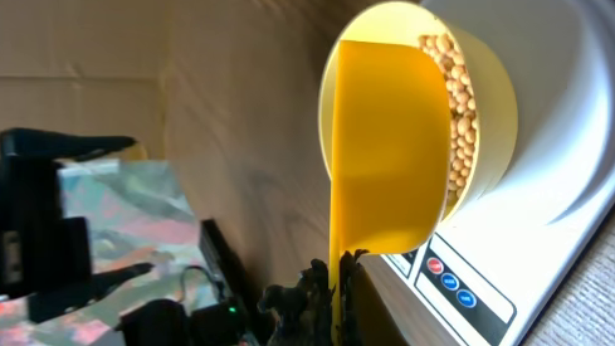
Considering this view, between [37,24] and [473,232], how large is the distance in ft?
2.797

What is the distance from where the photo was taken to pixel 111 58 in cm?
84.8

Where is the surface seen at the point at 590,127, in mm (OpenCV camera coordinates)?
(117, -19, 163)

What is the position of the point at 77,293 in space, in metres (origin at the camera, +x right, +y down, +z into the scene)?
(-0.161, 0.085, 0.295)

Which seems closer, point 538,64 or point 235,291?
point 538,64

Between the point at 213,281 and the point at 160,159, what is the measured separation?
18.57 inches

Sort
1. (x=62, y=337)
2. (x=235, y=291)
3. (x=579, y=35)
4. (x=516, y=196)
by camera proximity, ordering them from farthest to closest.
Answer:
1. (x=62, y=337)
2. (x=235, y=291)
3. (x=516, y=196)
4. (x=579, y=35)

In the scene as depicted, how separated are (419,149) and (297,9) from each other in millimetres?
353

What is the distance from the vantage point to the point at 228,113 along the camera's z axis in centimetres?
61.1

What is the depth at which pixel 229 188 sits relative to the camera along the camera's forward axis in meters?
0.644

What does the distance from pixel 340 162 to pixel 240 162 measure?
0.501 metres

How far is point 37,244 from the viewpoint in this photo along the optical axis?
302 millimetres

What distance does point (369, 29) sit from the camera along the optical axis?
0.704ft

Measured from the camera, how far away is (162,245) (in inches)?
46.14

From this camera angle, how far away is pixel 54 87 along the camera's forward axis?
2.721ft

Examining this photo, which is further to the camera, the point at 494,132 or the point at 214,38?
the point at 214,38

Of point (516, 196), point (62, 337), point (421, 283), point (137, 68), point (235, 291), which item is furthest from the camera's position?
point (62, 337)

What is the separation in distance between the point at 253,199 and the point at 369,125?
473 millimetres

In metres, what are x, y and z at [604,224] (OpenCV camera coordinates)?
(0.147, 0.026, 0.197)

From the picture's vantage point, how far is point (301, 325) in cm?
7.3

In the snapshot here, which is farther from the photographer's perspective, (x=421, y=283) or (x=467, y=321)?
(x=421, y=283)

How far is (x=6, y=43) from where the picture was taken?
753mm

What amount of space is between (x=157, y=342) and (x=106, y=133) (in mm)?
575
